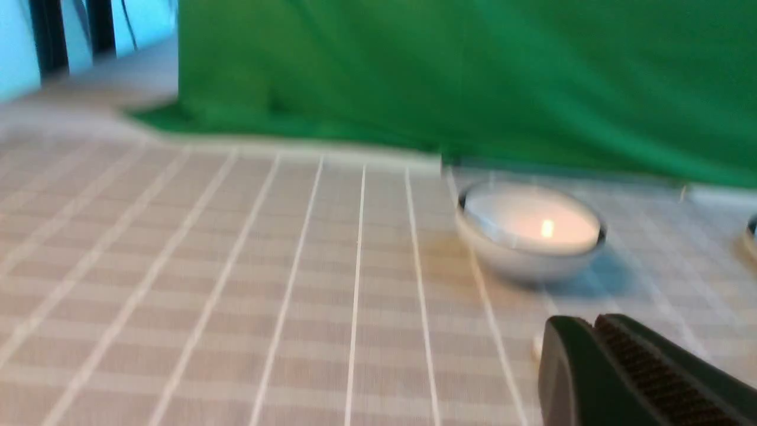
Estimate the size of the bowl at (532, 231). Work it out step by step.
Actual size: about 10.5 cm
Edges: (456, 217), (600, 248)
Size in pixels = sqrt((600 - 456)^2 + (248 - 217)^2) = 147 px
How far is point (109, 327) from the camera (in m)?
0.32
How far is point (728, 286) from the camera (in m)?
0.44
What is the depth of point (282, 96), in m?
0.63
